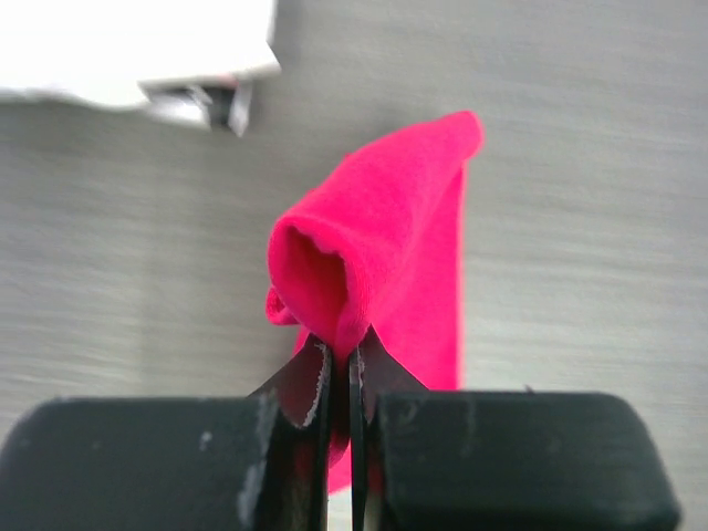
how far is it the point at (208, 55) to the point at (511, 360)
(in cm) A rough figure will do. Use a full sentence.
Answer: distance from the point at (208, 55) to the point at (511, 360) is roughly 31 centimeters
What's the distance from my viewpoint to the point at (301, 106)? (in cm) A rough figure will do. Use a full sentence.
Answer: The estimated depth of the point at (301, 106) from the camera is 32 centimeters.
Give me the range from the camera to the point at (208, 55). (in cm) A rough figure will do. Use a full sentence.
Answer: From where the picture was taken, the point at (208, 55) is about 26 centimeters away.
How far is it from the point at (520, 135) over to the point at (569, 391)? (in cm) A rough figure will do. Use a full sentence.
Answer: The point at (520, 135) and the point at (569, 391) are 21 centimeters apart.
